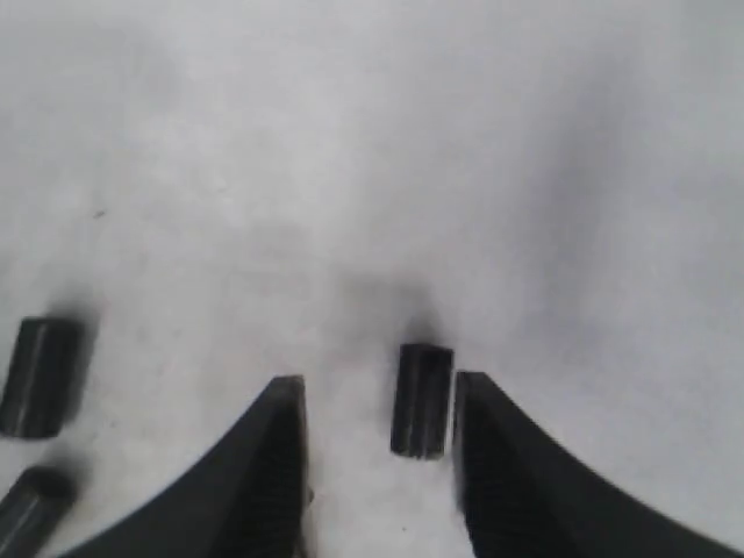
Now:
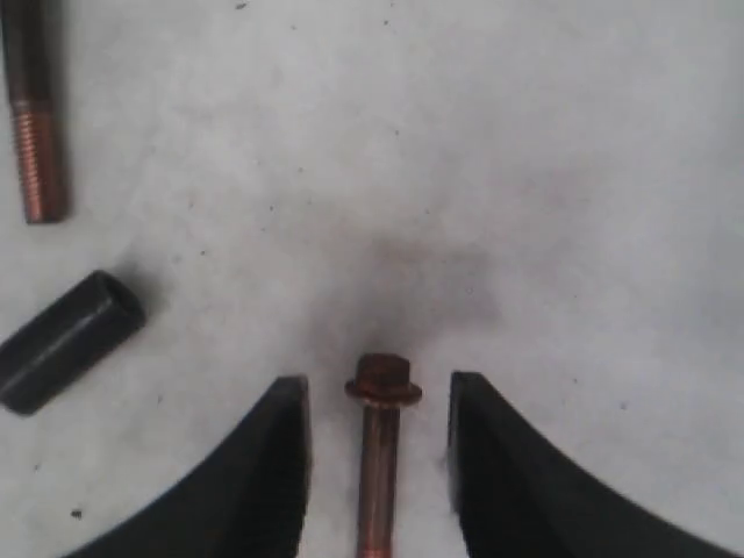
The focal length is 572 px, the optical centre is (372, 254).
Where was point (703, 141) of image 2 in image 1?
[529, 196]
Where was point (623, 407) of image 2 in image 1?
hidden
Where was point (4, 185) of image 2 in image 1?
out of view
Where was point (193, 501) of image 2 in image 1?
on the gripper
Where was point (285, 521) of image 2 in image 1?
on the gripper
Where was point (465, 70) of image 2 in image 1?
[287, 213]
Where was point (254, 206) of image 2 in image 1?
[134, 399]
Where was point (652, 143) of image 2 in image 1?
[480, 215]
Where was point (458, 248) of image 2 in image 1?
[328, 371]
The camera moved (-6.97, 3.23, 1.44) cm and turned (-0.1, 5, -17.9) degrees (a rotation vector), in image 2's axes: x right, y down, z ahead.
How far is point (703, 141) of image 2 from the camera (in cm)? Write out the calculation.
Same point in image 1: (529, 196)
Lens distortion: small
Without the rotation = (529, 196) rotated by (0.1, -5, 17.9) degrees = (487, 239)
Parallax in x = 487 − 703 = -216 px
Pixels from centre = 487 − 372 = 115 px
Depth = (focal length × move right − pixels from centre × move ahead) ÷ parallax = (572 × (-6.97) − 115 × 1.44) ÷ (-216) = (-3986.84 − 165.6) ÷ (-216) = -4152.44 ÷ (-216) = 19.2 cm
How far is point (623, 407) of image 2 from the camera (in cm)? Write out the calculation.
Same point in image 1: hidden, so can't triangulate
Estimated depth ≈ 18.5 cm
